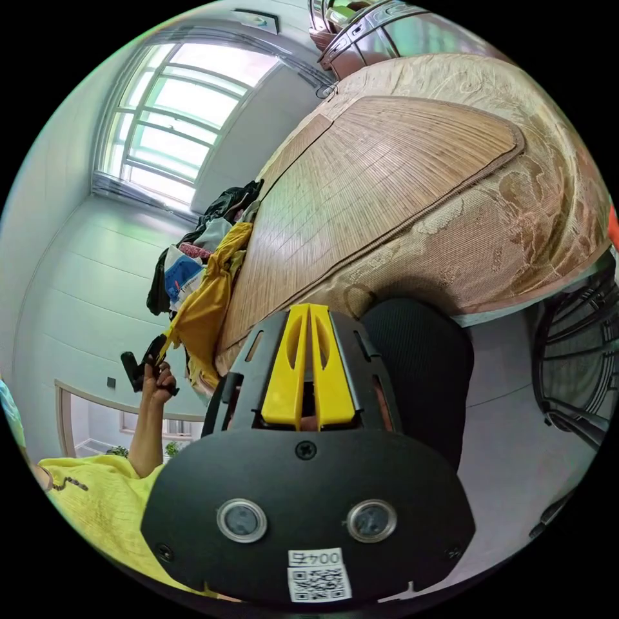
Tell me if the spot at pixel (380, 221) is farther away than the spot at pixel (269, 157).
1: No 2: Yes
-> 1
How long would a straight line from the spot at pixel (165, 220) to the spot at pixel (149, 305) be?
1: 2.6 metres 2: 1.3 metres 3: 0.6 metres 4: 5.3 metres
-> 1
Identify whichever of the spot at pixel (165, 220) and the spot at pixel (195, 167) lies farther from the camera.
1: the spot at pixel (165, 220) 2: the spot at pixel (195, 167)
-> 1
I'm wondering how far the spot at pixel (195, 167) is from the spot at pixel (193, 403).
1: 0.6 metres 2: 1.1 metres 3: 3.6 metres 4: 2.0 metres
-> 3
